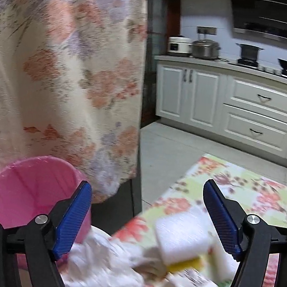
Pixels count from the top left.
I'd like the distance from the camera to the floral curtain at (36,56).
about 0.29 metres
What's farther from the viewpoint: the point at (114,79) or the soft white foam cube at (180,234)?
the point at (114,79)
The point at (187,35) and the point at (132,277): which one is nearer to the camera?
the point at (132,277)
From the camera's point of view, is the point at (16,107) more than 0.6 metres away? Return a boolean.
false
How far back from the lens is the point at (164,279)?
about 0.22 metres
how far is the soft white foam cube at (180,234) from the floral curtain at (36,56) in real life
about 0.41 metres
